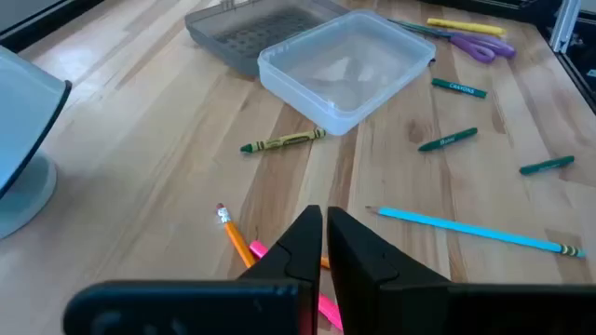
Taking image rows numbered from the bottom, is the row of the white cup @ column 19, row 140 minus the row of the teal pencil @ column 475, row 231 negative or positive?
Answer:
positive
Pulled directly away from the camera, would the white cup @ column 19, row 140 lead the way ahead of the teal pencil @ column 475, row 231?
Answer:
no
Measuring each object's horizontal distance from the right edge of the image, which is farther, the orange pencil @ column 237, row 239 or the teal pencil @ column 475, row 231?
Answer:
the orange pencil
Of the left or right border of the picture, which does the white cup @ column 19, row 140 sit away from?
Answer:
right
Suppose a gust pushed the teal pencil @ column 475, row 231 leftward in the camera's view. Would that bring it nearer to the orange pencil @ column 237, row 239 side to side?
Answer:
yes
Which of the white cup @ column 19, row 140 or the teal pencil @ column 475, row 231 could a straight wire from the camera reach using the shorter length?
Answer:
the white cup
